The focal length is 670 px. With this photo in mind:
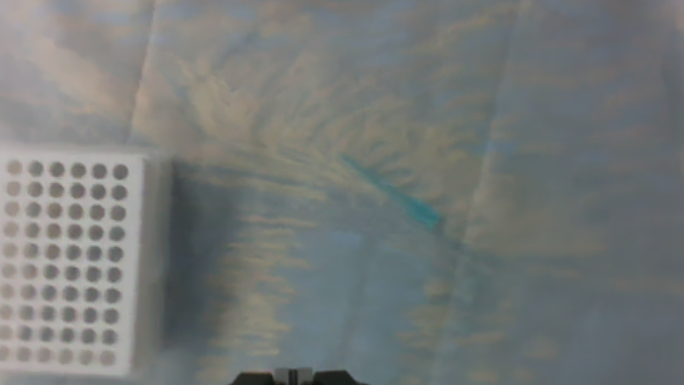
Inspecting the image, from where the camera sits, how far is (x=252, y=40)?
0.40m

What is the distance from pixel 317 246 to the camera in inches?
15.88

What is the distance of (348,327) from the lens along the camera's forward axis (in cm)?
40.5

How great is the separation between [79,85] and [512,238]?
0.899ft

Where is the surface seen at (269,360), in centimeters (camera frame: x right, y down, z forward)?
(-4.3, 10.1, 40.1)

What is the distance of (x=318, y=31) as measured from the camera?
402 millimetres

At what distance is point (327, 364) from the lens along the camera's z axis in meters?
0.40

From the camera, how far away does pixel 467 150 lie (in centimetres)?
40.8

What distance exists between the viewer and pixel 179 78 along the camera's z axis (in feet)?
1.30

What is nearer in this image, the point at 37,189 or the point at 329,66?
the point at 37,189

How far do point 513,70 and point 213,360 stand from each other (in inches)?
9.85

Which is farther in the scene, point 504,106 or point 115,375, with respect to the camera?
point 504,106

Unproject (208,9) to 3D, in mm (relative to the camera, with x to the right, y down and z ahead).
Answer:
(-79, -109, 398)

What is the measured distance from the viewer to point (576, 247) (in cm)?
41.2

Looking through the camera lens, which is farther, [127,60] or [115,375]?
[127,60]

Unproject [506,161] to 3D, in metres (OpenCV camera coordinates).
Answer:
(0.098, -0.019, 0.409)

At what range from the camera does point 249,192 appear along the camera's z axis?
401 millimetres

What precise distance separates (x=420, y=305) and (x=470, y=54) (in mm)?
154

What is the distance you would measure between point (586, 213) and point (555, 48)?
100 millimetres

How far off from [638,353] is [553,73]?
6.89 inches

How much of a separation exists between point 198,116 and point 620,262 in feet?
0.88
